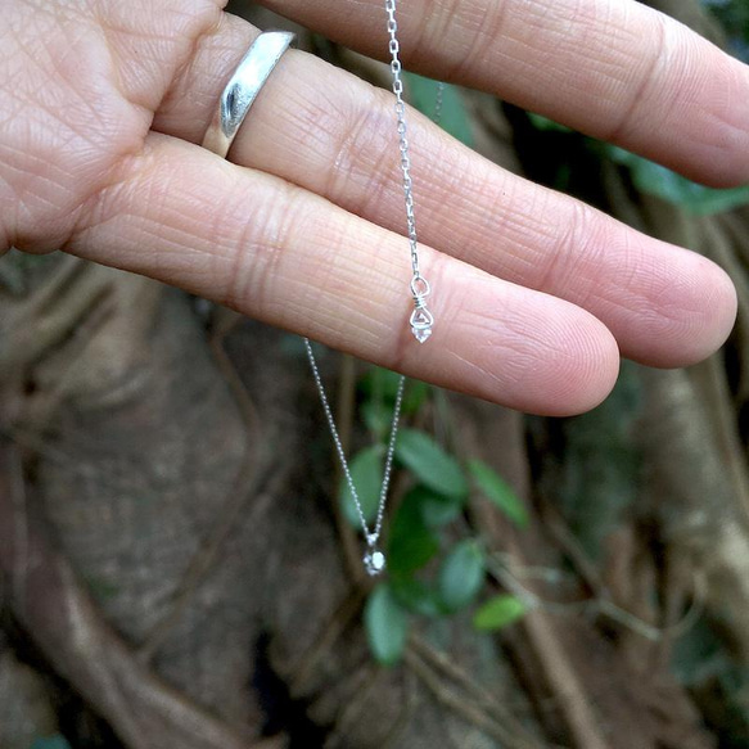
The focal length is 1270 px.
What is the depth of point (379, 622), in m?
0.226
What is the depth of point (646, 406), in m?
0.260
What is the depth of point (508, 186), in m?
0.185
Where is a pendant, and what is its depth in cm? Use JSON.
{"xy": [420, 308], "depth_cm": 17.5}
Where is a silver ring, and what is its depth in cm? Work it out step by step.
Position in the image: (246, 89)
Opposite edges: (210, 149), (279, 31)
Size in the image = √((279 - 210)² + (149 - 31)²) = 137 px
True size ≈ 1.9 cm
Distance = focal length × true size / size in the image = 1270 × 1.9 / 137 = 17.6 cm
